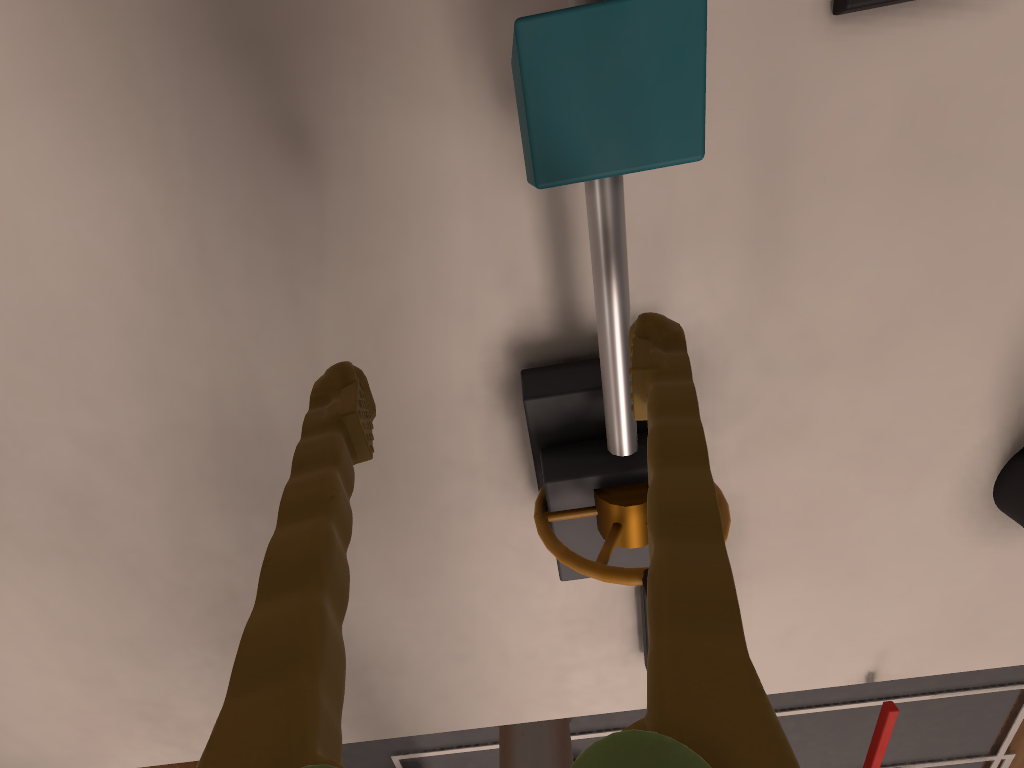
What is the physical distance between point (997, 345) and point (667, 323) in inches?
12.57

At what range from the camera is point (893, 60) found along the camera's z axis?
0.239 meters

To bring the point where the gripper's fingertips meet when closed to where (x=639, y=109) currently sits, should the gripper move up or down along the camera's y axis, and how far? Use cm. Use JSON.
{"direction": "up", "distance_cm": 8.5}

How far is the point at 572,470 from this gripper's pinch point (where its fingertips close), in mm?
109

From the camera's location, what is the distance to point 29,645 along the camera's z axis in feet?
1.383

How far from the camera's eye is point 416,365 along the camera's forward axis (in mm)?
309

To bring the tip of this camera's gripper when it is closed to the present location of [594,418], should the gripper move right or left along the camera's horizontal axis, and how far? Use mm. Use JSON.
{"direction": "right", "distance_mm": 55}

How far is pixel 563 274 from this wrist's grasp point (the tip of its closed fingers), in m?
0.132

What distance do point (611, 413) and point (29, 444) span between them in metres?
0.412

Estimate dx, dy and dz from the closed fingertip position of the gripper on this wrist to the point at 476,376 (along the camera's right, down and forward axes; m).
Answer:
(-0.019, 0.001, 0.140)

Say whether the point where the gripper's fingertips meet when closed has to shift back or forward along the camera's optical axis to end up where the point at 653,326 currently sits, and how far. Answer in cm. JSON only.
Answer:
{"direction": "back", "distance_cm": 2.1}

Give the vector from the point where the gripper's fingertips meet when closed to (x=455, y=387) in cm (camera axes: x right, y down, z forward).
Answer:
(-3.4, 0.9, 14.3)

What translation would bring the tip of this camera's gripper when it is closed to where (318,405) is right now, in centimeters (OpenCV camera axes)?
(-5.8, 1.4, -2.3)

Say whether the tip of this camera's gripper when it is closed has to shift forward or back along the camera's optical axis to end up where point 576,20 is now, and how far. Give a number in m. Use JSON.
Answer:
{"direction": "back", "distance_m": 0.032}

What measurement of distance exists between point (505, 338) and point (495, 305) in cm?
2.3

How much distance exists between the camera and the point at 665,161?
0.159 metres

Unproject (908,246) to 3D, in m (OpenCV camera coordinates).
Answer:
(0.244, -0.085, 0.281)

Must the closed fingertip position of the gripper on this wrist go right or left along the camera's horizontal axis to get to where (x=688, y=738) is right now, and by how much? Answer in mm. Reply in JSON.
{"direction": "right", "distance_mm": 24}

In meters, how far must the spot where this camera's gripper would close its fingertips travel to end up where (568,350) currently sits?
0.140

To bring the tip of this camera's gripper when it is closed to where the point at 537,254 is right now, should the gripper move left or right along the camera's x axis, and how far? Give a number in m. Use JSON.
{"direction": "right", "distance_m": 0.021}
